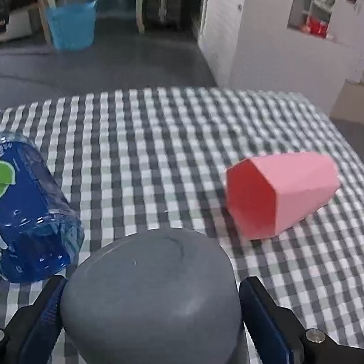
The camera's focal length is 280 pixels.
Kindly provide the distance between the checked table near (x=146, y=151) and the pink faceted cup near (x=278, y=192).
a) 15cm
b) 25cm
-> a)
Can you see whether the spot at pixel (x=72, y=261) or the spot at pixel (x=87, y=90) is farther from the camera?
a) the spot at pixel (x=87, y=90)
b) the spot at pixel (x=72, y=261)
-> a)
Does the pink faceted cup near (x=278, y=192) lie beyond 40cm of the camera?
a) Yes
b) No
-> b)
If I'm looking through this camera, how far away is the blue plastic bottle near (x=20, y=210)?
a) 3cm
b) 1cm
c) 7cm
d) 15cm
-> d)
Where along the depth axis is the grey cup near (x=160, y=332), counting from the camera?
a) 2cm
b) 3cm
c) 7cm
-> c)
